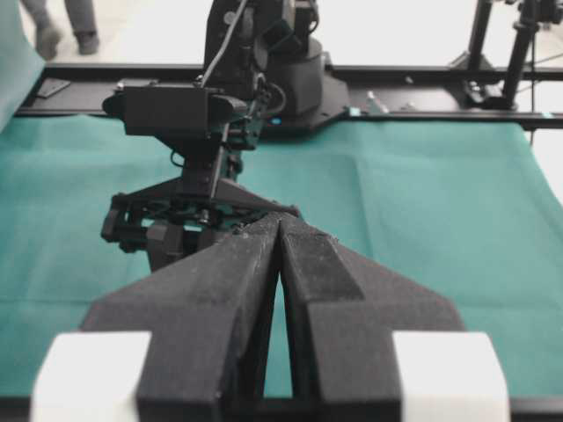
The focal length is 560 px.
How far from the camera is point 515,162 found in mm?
641

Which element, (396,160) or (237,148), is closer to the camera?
(237,148)

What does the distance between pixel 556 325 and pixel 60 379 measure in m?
0.502

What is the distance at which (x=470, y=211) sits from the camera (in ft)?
1.889

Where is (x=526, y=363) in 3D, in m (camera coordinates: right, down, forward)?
(0.202, 0.124, 0.442)

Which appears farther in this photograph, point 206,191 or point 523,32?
point 523,32

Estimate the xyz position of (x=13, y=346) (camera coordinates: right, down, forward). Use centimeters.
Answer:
(-20.0, 10.8, 43.1)

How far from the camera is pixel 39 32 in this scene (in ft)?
7.976

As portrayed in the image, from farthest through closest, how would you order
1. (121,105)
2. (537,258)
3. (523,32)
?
1. (523,32)
2. (537,258)
3. (121,105)

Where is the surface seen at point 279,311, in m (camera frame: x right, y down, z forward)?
(0.006, 0.086, 0.460)

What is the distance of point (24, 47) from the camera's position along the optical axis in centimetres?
72.5

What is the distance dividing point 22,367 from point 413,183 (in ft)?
1.375

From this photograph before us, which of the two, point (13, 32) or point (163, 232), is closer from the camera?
point (163, 232)

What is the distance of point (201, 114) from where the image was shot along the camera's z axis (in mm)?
320

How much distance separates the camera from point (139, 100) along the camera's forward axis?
1.054 feet

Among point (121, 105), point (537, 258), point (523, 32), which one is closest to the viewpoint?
point (121, 105)

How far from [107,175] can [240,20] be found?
237 millimetres

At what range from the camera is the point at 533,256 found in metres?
0.528

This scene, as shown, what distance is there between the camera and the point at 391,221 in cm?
55.7

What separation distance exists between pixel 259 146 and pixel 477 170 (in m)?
0.250

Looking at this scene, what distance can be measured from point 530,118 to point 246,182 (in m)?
0.396

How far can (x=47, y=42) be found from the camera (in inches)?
95.92

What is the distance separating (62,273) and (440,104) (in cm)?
53.5
